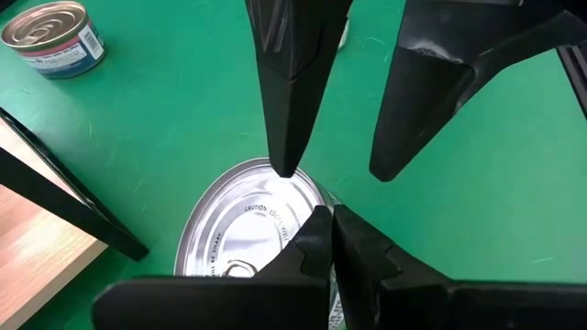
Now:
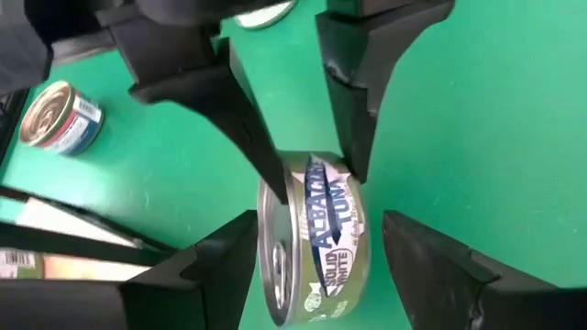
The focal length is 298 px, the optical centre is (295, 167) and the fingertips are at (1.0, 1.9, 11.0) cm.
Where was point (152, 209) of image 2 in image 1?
[113, 170]
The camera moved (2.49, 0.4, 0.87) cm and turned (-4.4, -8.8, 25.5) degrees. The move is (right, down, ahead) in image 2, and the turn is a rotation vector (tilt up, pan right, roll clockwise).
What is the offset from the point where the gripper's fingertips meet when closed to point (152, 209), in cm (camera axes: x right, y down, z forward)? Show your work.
Match in image 1: (113, 170)
Lens distortion: small
Corrected for the turn = (113, 170) rotated by (4.4, 8.8, -25.5) degrees = (183, 211)
Disparity in x = 183 - 152 = 31 px
Pixels from centre = 183 - 295 = -112 px
Depth = (focal length * move right - pixels from centre * move ahead) / disparity = (298 * 2.49 - (-112) * 0.87) / 31 = (742.02 - (-97.44)) / 31 = 839.46 / 31 = 27.1 cm
Right of the camera = (x - centre x) * depth / focal length = (152 - 295) * 27.1 / 298 = -13.0 cm
Down from the camera = (y - centre y) * depth / focal length = (209 - 167) * 27.1 / 298 = 3.8 cm
From the fingertips = (right, down, depth) - fingertips = (-13.0, 3.8, 27.1) - (1.0, 1.9, 11.0) = (-14.0, 1.9, 16.1) cm
Is that point where the fingertips would close? no
